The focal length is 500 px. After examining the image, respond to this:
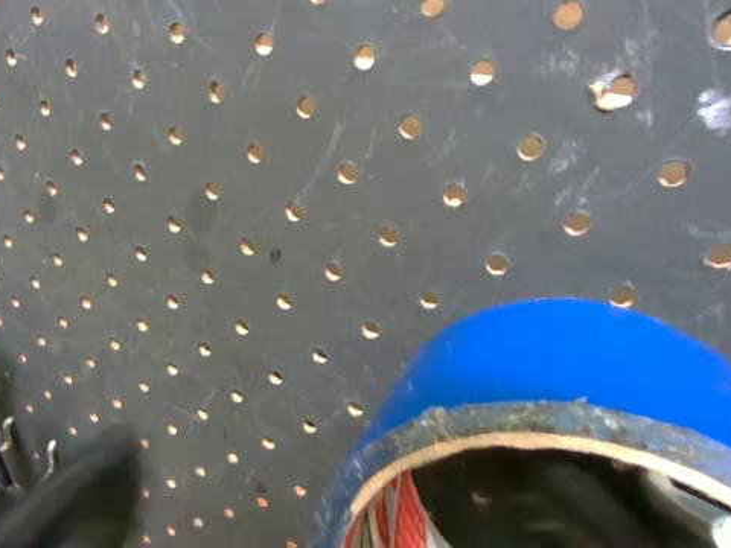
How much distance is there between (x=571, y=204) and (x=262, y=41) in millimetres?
81

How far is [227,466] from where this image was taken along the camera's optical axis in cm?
16.9

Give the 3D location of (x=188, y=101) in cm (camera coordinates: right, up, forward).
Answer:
(-4.8, 4.7, 13.0)

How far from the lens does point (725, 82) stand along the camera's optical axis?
0.310ft

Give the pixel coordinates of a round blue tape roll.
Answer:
(565, 366)

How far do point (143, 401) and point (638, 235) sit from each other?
6.33 inches

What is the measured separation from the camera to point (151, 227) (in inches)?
5.80

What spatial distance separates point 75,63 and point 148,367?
99mm

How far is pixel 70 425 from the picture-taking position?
19.5cm

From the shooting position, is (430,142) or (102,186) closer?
(430,142)

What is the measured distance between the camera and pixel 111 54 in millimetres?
134

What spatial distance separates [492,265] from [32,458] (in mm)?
226

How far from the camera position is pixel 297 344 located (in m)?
0.14

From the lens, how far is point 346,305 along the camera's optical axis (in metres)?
0.13

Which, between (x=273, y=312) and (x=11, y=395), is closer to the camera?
(x=273, y=312)

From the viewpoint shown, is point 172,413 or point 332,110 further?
point 172,413

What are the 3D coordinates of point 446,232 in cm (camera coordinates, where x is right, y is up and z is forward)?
(1.9, 1.0, 11.8)

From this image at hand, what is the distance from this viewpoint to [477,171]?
113 millimetres
